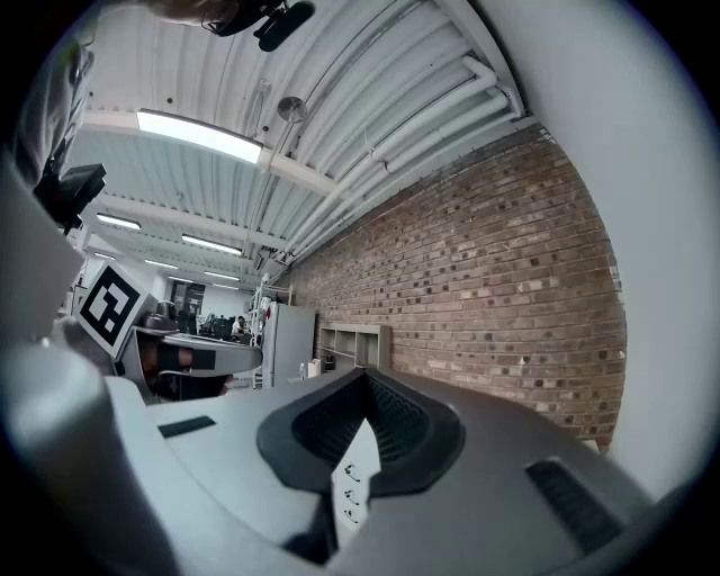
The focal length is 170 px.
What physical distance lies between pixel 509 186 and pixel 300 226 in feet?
8.960

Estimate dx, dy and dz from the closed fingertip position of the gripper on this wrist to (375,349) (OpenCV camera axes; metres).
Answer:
(0.103, 0.454, 1.204)

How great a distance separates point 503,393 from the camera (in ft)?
2.009

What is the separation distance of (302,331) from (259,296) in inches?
57.37

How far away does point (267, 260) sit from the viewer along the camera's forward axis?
342.7 centimetres

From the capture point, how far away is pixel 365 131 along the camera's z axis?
1.117 m

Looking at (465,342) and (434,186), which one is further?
(434,186)

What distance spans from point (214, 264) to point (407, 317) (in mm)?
5024

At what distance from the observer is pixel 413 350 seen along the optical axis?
107.3 centimetres

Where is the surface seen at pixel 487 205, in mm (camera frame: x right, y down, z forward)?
(748, -485, 835)

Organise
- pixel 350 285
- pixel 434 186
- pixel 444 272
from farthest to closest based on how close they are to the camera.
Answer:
pixel 350 285 > pixel 434 186 > pixel 444 272

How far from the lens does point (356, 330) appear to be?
134.8 cm

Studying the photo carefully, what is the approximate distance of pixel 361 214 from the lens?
6.043 feet

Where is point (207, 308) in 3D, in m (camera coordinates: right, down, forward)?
(-4.452, 0.656, 3.863)

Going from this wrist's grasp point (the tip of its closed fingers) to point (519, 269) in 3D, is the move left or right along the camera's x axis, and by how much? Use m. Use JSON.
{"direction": "right", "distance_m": 0.788}

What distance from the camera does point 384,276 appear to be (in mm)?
1411

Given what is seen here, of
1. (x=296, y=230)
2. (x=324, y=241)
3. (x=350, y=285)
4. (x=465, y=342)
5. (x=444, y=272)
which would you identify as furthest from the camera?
(x=296, y=230)

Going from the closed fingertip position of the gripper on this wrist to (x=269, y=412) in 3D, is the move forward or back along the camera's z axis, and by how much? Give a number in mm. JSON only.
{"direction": "back", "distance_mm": 57}

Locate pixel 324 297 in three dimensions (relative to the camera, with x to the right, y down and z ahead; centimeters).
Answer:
(-49.9, 15.1, 217.1)

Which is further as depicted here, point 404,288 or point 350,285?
point 350,285

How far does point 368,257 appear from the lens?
5.316ft

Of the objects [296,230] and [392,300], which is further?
[296,230]

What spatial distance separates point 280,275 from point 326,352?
3.180 meters

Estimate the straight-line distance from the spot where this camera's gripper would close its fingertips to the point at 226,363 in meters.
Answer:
0.133

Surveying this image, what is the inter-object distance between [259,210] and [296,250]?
855 millimetres

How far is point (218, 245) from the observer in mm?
2498

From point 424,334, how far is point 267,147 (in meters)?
2.165
